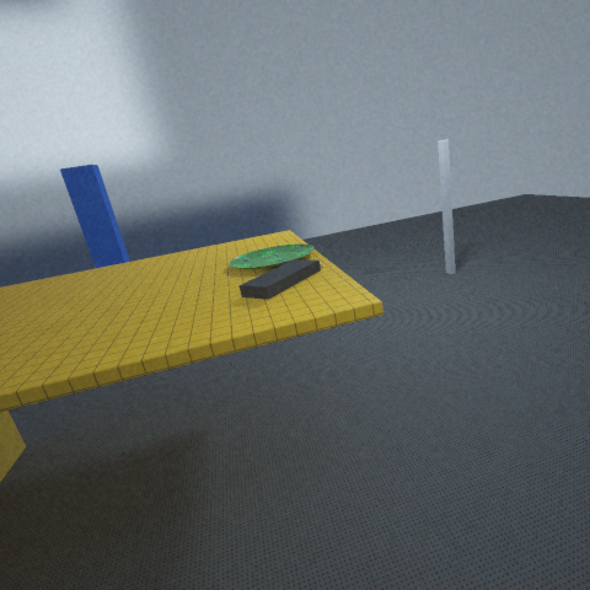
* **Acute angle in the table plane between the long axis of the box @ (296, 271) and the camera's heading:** 41°
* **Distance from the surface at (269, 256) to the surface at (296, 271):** 37.0 centimetres
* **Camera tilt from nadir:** 72°
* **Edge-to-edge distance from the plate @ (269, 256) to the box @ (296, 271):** 4.7 centimetres
